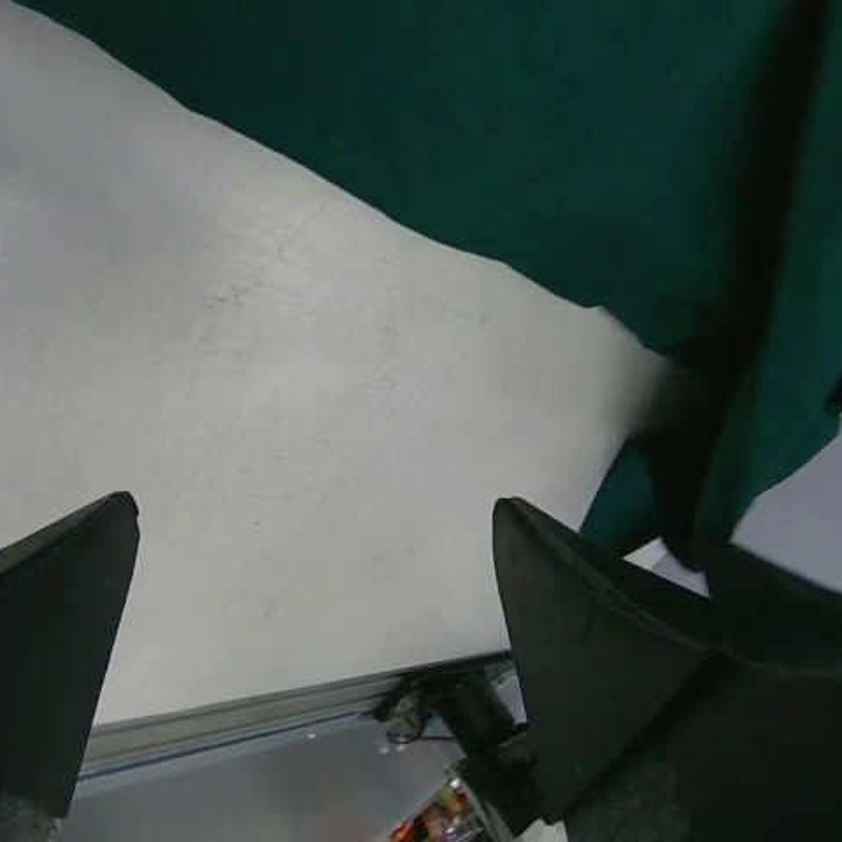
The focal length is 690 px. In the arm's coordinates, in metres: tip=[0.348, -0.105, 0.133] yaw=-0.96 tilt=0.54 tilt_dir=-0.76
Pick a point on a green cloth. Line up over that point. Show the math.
Green cloth: at (688, 165)
Spot straight below the gripper: (144, 256)
Error right in the picture ≈ 0.213 m
Error up in the picture ≈ -0.003 m
Picture right, in the arm's axes = (cos(yaw), sin(yaw)) = (cos(-0.96), sin(-0.96)) = (0.574, -0.819)
Picture up, in the arm's axes = (-sin(yaw), cos(yaw)) = (0.819, 0.574)
Move = error right × picture right + error up × picture up = 0.213 × (0.574, -0.819) + (-0.003) × (0.819, 0.574) = (0.120, -0.176) m
Goal = tip + move = (0.348, -0.105) + (0.120, -0.176) = (0.468, -0.281) m
Distance to move = √(0.120² + (-0.176)²) = 0.213 m
Already lined up (within 0.02 m)? 0.213 ≥ 0.02, so no
